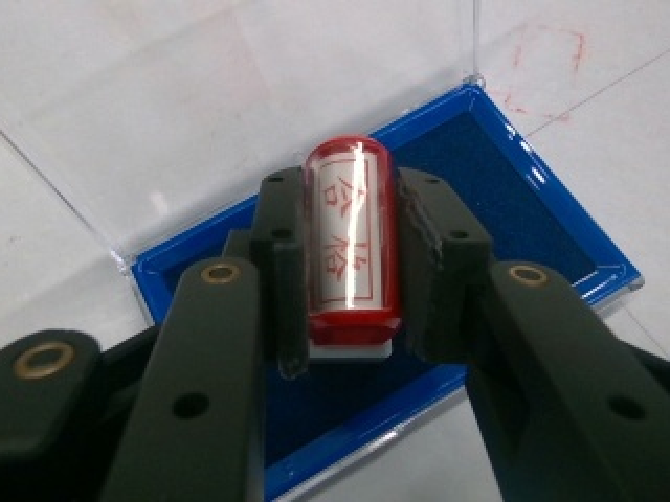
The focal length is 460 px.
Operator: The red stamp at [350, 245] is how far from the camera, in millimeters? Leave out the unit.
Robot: 103
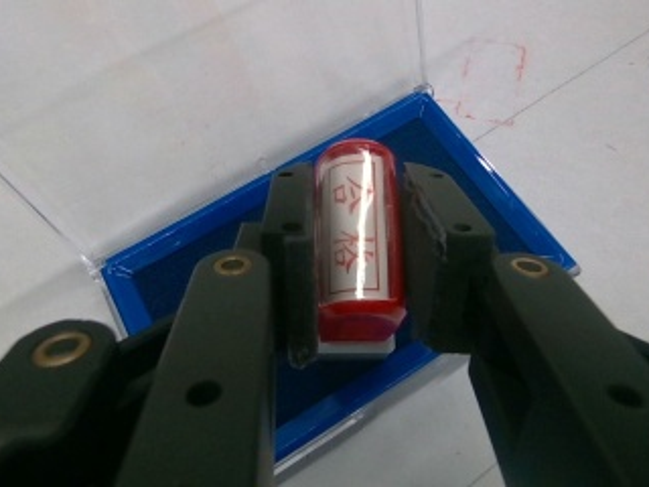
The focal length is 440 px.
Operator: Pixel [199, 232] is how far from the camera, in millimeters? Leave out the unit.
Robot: 150
